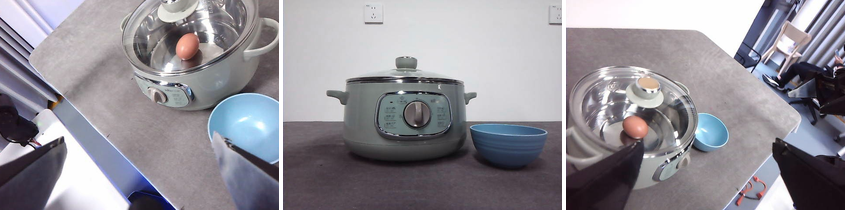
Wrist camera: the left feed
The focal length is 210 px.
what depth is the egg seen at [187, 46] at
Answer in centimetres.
41.5 centimetres
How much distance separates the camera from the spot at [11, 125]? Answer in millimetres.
486 millimetres
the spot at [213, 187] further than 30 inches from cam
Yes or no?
No
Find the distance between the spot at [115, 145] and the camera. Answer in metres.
0.469 metres
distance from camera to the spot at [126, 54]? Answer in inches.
15.8 inches
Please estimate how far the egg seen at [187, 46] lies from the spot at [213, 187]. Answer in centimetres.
25.9 centimetres
